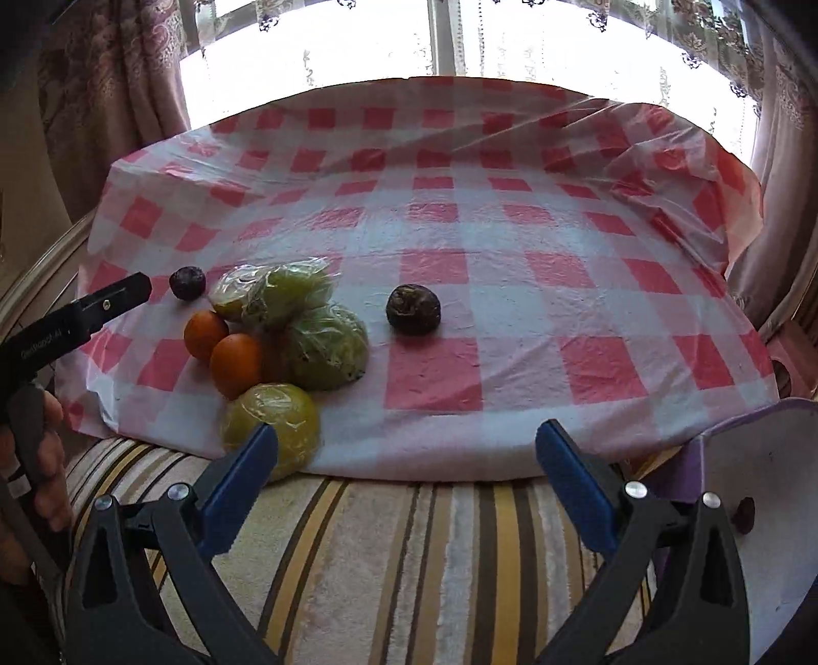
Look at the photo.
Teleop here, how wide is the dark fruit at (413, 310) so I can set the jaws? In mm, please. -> Approximately 37 mm
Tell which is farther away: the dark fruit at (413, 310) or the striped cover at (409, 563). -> The dark fruit
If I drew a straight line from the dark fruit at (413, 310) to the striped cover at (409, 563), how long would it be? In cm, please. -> Approximately 14.8 cm
